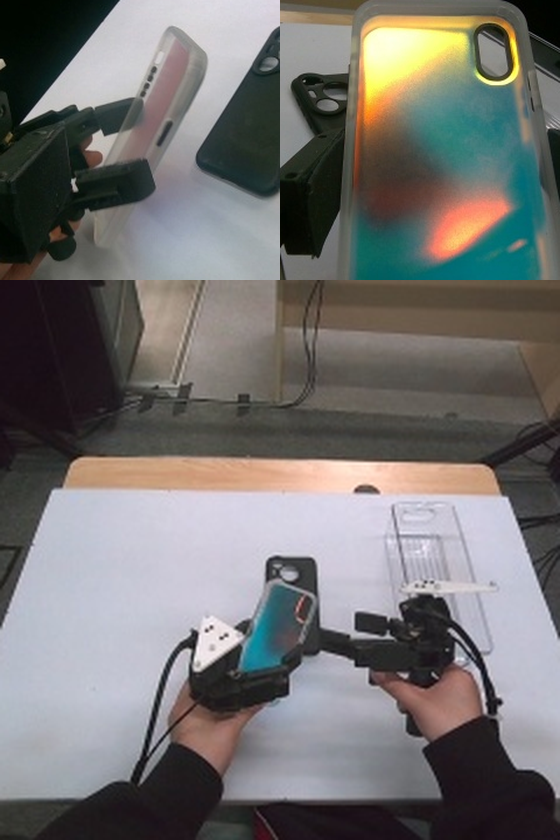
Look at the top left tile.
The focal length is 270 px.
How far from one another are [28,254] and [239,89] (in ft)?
0.75

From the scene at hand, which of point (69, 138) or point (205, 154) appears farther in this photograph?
point (205, 154)

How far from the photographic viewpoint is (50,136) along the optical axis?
0.289 feet

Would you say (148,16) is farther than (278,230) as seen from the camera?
Yes

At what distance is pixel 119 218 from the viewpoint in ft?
0.57

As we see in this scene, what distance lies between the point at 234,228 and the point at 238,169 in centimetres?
4.5

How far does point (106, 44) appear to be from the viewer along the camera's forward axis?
496 mm

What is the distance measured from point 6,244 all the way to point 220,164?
0.18 m

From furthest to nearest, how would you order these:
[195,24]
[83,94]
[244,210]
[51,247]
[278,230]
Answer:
[83,94] → [195,24] → [51,247] → [244,210] → [278,230]

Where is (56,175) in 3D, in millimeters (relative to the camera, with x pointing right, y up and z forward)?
(-27, -12, 89)

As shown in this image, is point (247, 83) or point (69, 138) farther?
point (247, 83)

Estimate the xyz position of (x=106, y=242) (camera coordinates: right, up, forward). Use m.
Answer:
(-0.022, -0.069, 0.183)

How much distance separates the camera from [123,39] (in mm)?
468

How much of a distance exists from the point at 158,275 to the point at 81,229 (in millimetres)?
107

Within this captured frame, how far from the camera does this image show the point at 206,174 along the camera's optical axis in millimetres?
235

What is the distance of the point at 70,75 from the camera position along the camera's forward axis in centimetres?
51.6

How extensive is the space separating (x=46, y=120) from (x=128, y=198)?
0.360ft

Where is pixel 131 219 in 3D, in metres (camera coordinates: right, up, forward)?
(-0.007, -0.075, 0.257)

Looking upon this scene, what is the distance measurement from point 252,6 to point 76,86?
0.30 m

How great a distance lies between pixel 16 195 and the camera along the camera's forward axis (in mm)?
68

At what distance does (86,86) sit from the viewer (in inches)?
17.85

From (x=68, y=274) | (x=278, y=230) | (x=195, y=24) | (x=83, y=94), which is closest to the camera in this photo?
(x=278, y=230)

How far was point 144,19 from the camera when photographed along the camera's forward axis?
1.508 ft
